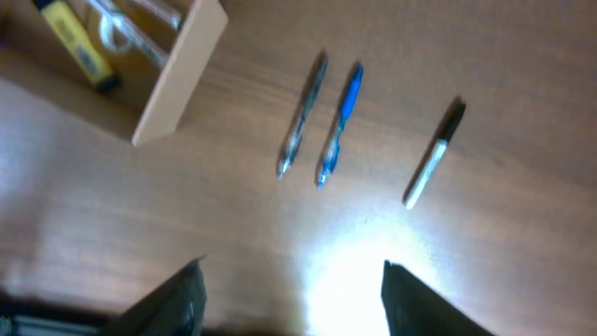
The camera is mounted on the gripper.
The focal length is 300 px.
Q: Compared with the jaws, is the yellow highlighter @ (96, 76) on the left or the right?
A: Left.
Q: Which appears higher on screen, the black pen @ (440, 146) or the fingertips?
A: The black pen @ (440, 146).
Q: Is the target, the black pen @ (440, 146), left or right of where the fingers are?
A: Right.
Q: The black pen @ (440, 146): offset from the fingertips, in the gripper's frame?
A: 168 millimetres right, 53 millimetres down and 260 millimetres forward.
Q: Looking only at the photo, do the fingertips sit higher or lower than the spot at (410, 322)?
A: Higher.
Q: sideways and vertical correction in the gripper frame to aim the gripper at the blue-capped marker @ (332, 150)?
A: 41 millimetres right and 58 millimetres down.
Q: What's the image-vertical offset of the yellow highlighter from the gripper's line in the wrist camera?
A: 29 millimetres up.
